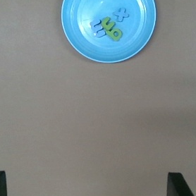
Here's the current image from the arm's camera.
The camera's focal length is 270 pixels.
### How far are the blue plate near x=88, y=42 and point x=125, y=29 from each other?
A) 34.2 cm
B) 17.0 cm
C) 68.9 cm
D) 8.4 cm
D

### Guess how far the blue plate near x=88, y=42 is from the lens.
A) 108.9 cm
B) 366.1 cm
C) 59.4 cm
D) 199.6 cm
C

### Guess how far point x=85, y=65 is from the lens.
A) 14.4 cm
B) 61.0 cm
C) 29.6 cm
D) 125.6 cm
B

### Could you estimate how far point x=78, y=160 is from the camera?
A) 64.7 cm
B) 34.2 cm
A

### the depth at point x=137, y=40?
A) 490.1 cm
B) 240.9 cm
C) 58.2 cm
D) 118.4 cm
C

